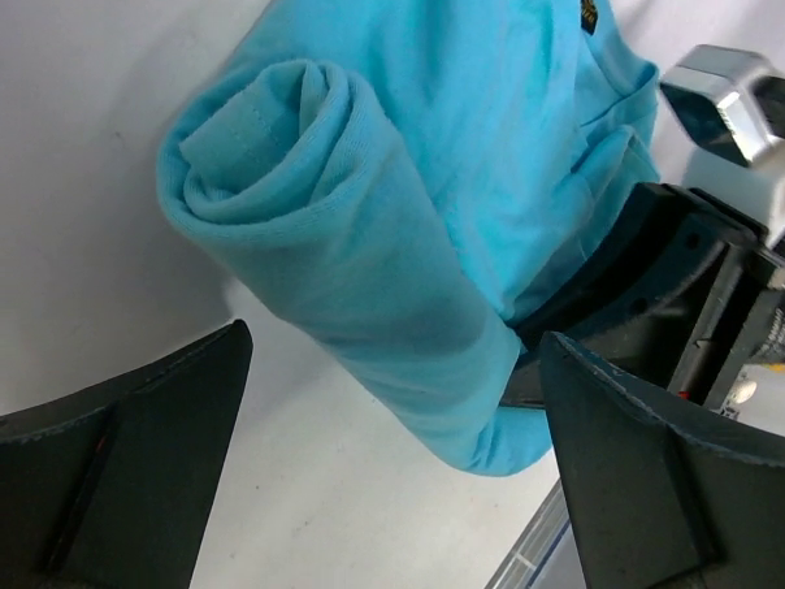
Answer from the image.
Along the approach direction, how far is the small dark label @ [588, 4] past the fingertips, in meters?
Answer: Something like 0.155 m.
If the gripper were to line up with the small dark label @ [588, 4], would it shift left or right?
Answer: I'm going with right.
